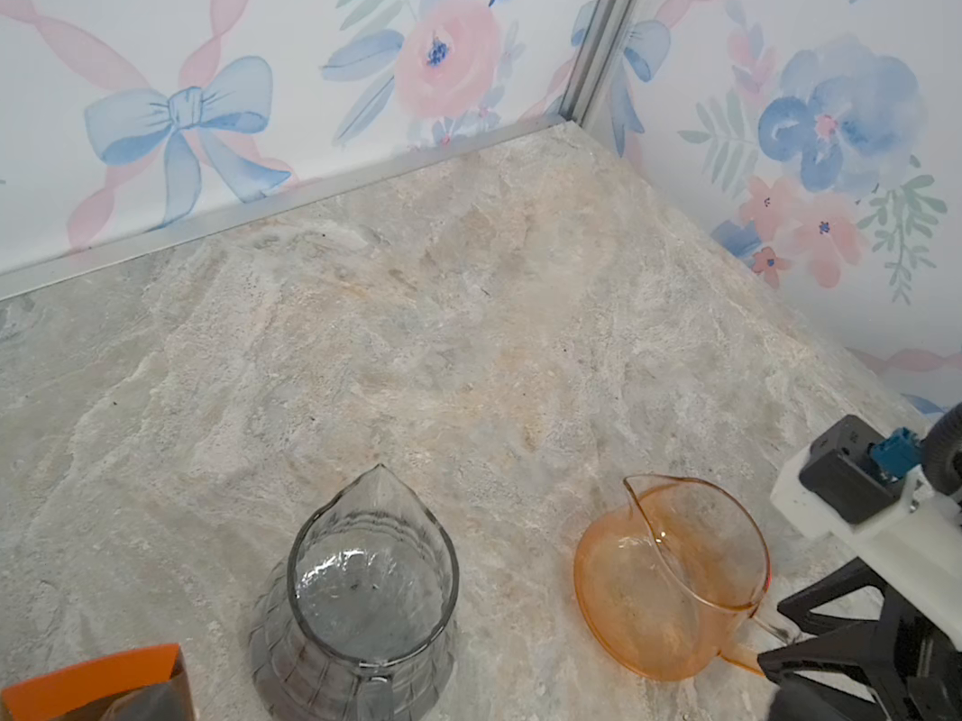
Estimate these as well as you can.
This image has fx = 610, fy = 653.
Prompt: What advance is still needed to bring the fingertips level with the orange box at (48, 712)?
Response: approximately 7.3cm

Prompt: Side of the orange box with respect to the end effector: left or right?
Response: left

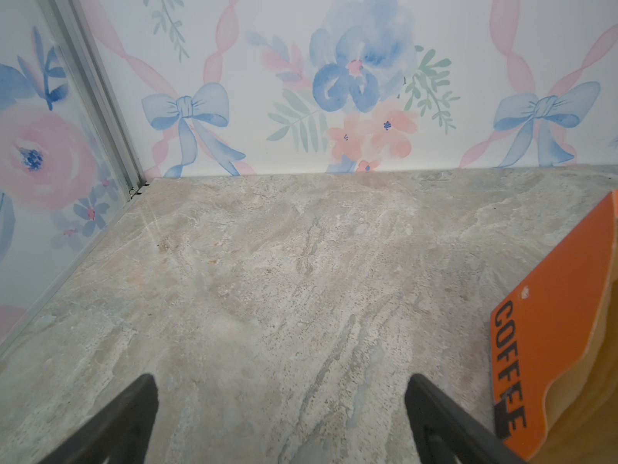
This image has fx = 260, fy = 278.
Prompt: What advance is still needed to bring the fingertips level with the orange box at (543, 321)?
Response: approximately 5.1cm

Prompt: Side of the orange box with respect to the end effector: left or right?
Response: right

